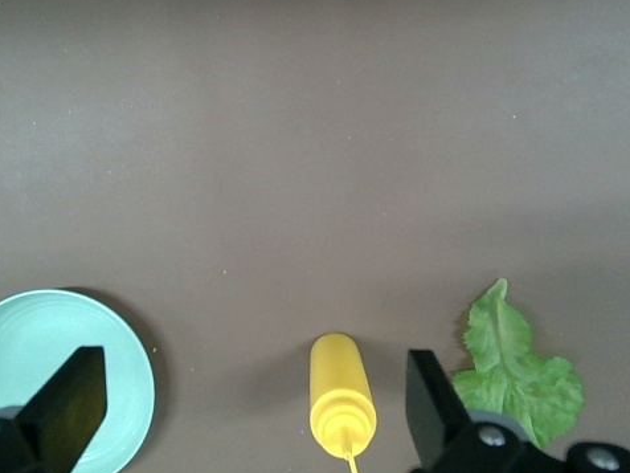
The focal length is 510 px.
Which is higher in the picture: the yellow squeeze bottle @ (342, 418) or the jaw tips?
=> The jaw tips
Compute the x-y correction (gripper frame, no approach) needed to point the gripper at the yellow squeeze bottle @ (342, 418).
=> 1.8 inches right; 5.1 inches down
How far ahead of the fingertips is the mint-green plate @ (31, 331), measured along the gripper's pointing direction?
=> Roughly 13.0 inches
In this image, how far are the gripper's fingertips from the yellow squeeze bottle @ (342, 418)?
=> Roughly 8.7 inches
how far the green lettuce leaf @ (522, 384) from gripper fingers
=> Roughly 16.4 inches
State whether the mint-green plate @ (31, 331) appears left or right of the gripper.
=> Left
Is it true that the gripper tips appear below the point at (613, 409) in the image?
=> No
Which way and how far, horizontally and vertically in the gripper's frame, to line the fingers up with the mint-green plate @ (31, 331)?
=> 9.8 inches left; 5.3 inches down
